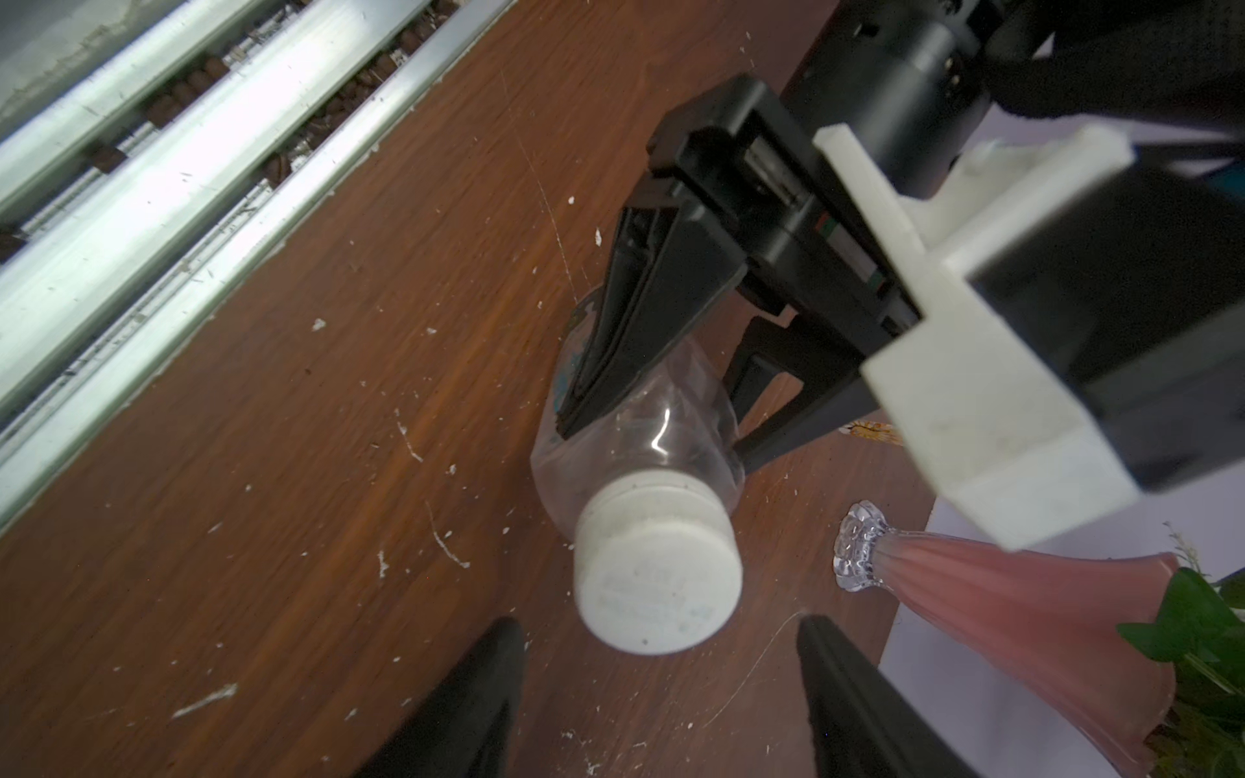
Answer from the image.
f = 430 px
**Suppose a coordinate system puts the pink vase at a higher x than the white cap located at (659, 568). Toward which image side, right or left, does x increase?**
Right

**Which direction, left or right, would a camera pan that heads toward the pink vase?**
Right

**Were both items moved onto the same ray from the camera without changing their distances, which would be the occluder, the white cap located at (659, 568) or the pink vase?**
The white cap

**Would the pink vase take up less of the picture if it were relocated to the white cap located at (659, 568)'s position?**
No

